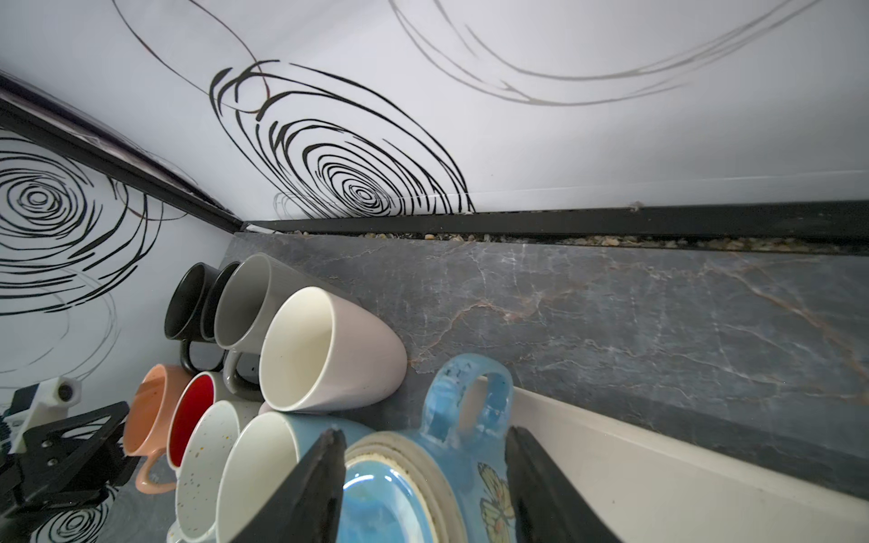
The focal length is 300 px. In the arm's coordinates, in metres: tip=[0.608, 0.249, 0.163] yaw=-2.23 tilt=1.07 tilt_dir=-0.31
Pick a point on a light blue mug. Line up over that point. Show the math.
Light blue mug: at (427, 491)
Spot straight below the gripper: (499, 444)
Gap right in the picture ≈ -0.015 m
Gap up in the picture ≈ -0.014 m
Picture right, in the arm's axes = (cos(yaw), sin(yaw)) = (cos(-2.23), sin(-2.23)) = (-0.612, -0.790)
Picture up, in the arm's axes = (-sin(yaw), cos(yaw)) = (0.790, -0.612)
Move = gap right · picture right + gap up · picture up = -0.015 · (-0.612, -0.790) + (-0.014) · (0.790, -0.612) = (-0.002, 0.020) m
New position = tip + move = (0.608, 0.249) + (-0.002, 0.020) = (0.606, 0.269) m
Length of the move = √((-0.002)² + 0.020²) = 0.02010 m
Lined up already (within 0.02 m)? 0.02010 ≥ 0.02, so no
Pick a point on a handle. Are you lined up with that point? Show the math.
Handle: at (445, 398)
Spot straight below the gripper: (499, 444)
Gap right in the picture ≈ -0.015 m
Gap up in the picture ≈ 0.018 m
Picture right, in the arm's axes = (cos(yaw), sin(yaw)) = (cos(-2.23), sin(-2.23)) = (-0.612, -0.790)
Picture up, in the arm's axes = (-sin(yaw), cos(yaw)) = (0.790, -0.612)
Move = gap right · picture right + gap up · picture up = -0.015 · (-0.612, -0.790) + 0.018 · (0.790, -0.612) = (0.023, 0.001) m
New position = tip + move = (0.608, 0.249) + (0.023, 0.001) = (0.631, 0.250) m
Length of the move = √(0.023² + 0.001²) = 0.023 m
Lined up (within 0.02 m)? 0.023 ≥ 0.02, so no
